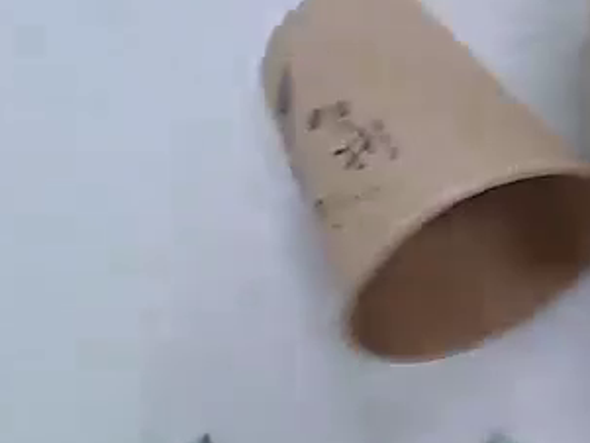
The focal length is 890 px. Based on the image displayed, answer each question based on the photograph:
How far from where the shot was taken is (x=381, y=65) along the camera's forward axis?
21.5cm

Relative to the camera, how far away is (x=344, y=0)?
24.0cm

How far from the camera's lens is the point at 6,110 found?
34.9 cm

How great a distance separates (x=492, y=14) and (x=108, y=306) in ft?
0.522

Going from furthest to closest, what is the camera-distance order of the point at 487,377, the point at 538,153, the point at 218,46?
the point at 218,46 → the point at 487,377 → the point at 538,153

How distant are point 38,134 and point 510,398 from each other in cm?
20.2

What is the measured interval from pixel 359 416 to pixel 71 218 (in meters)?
0.135

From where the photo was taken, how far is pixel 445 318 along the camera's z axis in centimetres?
22.8

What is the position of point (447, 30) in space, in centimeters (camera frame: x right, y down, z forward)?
(3.8, -4.8, 23.3)

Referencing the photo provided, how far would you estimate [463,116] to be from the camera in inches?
7.60

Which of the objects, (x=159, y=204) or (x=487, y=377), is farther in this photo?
(x=159, y=204)

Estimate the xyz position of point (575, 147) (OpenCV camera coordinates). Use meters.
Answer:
(0.071, -0.018, 0.234)

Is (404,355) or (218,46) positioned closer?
(404,355)

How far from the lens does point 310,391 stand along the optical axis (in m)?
0.266

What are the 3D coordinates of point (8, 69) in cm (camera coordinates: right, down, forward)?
(-11.2, -5.9, 35.0)

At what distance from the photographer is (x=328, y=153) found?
216 millimetres

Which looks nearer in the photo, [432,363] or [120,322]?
[432,363]

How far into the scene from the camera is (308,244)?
0.890 feet

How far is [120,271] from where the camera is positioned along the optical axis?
0.310 meters

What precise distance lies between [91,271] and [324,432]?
10.9cm

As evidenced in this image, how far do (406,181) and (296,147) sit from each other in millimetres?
49

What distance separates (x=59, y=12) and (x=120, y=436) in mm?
159

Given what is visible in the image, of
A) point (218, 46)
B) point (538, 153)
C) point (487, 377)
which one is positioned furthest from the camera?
point (218, 46)
